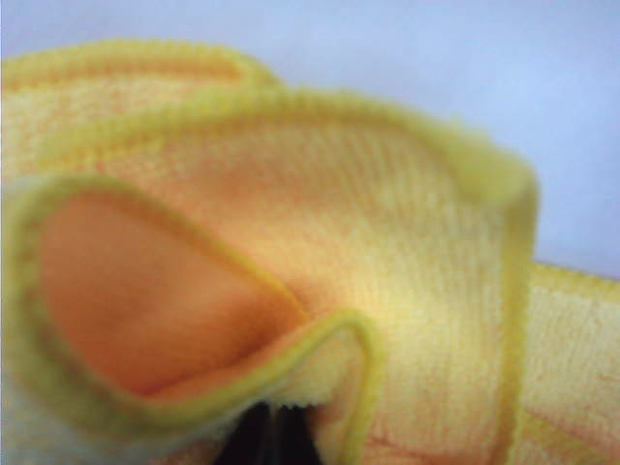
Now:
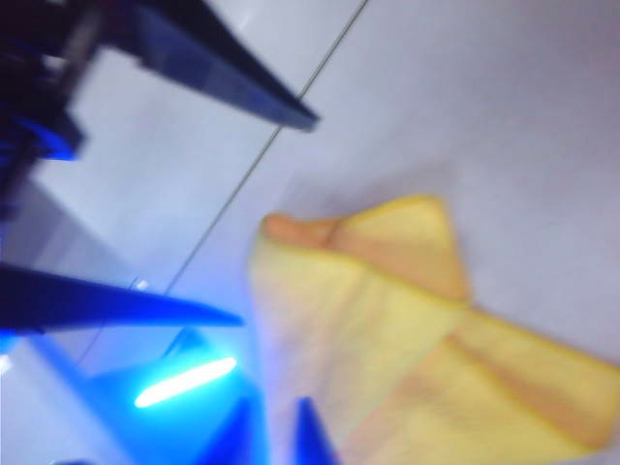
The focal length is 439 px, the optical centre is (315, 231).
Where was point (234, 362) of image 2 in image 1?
out of view
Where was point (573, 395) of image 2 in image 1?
out of view
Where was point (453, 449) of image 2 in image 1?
out of view
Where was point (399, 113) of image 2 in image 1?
out of view
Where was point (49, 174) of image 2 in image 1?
out of view
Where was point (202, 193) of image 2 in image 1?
out of view
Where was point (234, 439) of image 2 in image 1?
on the gripper
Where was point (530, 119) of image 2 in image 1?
out of view
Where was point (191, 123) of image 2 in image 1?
out of view
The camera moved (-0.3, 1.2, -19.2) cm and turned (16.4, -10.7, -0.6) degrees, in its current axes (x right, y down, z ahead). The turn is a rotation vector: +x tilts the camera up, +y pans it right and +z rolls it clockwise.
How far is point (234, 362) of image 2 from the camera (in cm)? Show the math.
In image 1: out of view, so can't triangulate
Estimated depth ≈ 29.2 cm
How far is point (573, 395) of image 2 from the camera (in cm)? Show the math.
In image 1: out of view, so can't triangulate
Estimated depth ≈ 23.2 cm
